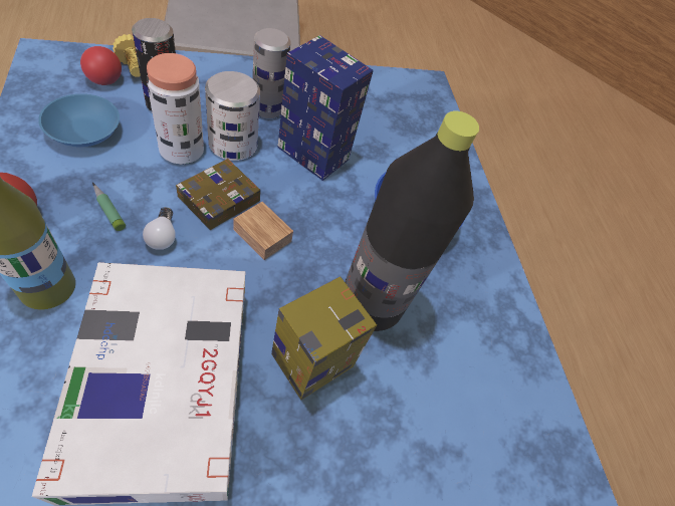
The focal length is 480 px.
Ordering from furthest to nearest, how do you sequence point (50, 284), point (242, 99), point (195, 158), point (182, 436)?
point (195, 158), point (242, 99), point (50, 284), point (182, 436)

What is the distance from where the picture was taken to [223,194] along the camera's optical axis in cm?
66.5

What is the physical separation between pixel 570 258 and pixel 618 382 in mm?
512

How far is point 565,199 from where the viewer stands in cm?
211.9

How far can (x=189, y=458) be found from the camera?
1.461 ft

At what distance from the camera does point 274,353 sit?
56.6cm

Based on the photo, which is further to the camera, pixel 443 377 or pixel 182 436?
pixel 443 377

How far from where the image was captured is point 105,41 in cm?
214.7

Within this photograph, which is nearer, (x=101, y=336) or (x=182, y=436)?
(x=182, y=436)

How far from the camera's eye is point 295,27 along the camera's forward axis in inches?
65.85

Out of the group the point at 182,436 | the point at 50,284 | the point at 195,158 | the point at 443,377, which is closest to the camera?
the point at 182,436

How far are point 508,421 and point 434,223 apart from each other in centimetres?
30.6

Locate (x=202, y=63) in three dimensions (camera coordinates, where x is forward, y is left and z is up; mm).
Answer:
(847, 236, 331)

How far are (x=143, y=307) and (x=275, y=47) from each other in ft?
1.346

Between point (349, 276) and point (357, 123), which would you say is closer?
point (349, 276)

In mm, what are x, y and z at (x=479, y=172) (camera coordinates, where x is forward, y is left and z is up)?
(822, -245, 139)

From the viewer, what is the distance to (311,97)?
0.650 m

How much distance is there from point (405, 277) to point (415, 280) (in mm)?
16

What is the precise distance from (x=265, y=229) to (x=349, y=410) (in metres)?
0.256

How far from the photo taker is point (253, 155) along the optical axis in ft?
2.463

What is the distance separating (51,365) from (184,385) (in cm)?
16.5

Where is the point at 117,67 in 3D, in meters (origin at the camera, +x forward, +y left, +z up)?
(0.751, 0.339, 0.285)

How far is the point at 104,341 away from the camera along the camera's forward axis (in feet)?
1.609
